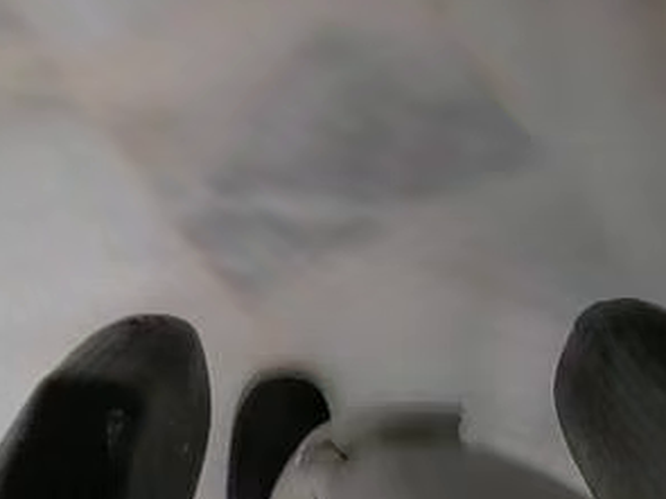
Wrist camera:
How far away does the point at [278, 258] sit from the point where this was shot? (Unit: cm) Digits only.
66.6

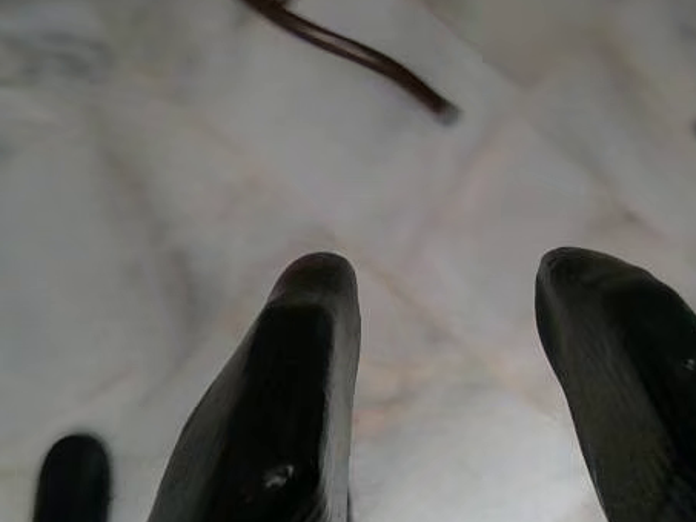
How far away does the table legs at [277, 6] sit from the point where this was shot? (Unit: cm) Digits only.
62.6

